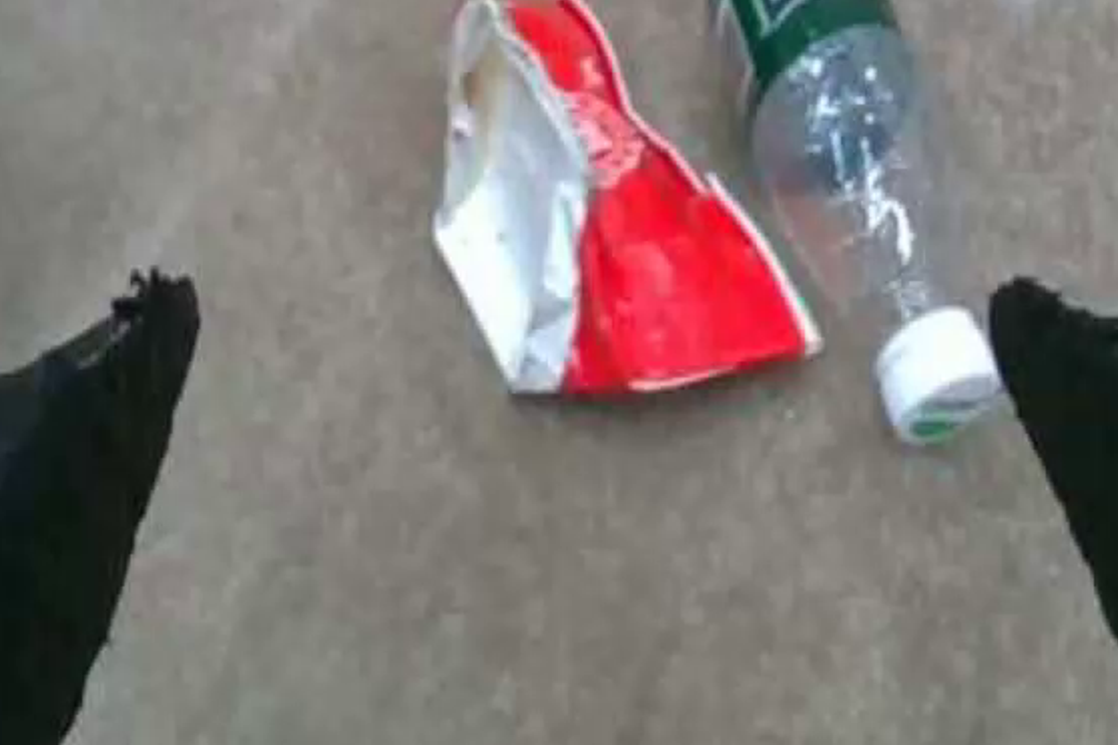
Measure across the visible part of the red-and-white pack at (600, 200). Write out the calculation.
Real size ≈ 8.5 cm
Endpoints: (458, 284), (678, 155)
Size in pixels = √((678 − 458)² + (284 − 155)²) = 255 px
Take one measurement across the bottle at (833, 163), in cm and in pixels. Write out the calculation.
Real size ≈ 4.9 cm
Endpoints: (761, 185), (921, 138)
Size in pixels = √((921 − 761)² + (185 − 138)²) = 167 px
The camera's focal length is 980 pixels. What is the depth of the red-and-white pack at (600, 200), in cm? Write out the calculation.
Distance from the camera = focal length × real size ÷ size in pixels = 980 × 8.5 ÷ 255 = 32.7 cm
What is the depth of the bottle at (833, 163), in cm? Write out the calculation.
Distance from the camera = focal length × real size ÷ size in pixels = 980 × 4.9 ÷ 167 = 28.8 cm
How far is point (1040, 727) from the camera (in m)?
0.261
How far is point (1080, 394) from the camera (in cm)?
10.5
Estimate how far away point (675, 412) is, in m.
0.319
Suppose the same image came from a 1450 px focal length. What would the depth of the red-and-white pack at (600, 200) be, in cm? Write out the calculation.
Distance from the camera = focal length × real size ÷ size in pixels = 1450 × 8.5 ÷ 255 = 48.3 cm
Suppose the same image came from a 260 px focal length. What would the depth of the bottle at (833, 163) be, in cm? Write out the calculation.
Distance from the camera = focal length × real size ÷ size in pixels = 260 × 4.9 ÷ 167 = 7.6 cm
